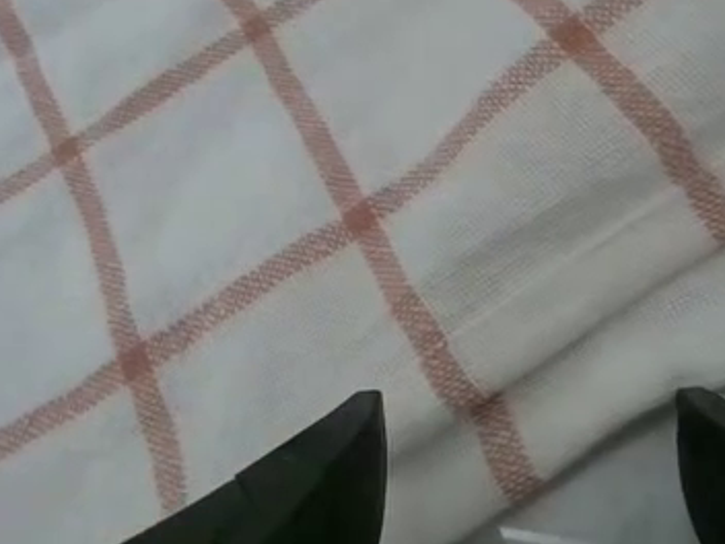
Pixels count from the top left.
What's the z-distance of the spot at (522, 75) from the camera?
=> 5.9 inches
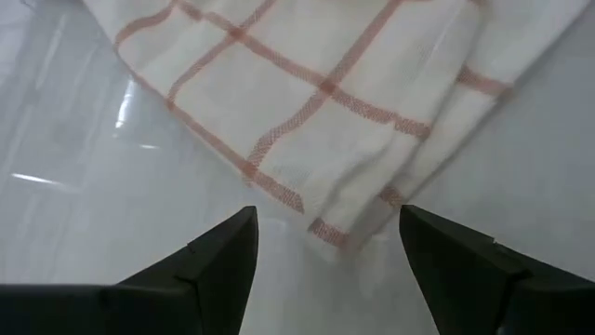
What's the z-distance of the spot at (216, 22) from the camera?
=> 7.1 inches
